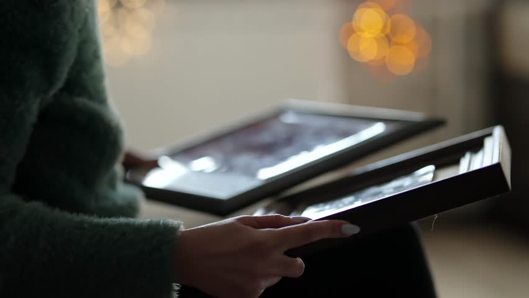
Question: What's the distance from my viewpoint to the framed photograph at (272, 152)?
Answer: 859 millimetres

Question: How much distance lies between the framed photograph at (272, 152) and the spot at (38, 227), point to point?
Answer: 305 millimetres

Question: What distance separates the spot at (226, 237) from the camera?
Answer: 595 millimetres

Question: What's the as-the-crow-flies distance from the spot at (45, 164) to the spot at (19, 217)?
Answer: 93 millimetres

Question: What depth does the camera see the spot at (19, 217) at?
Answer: 611 millimetres

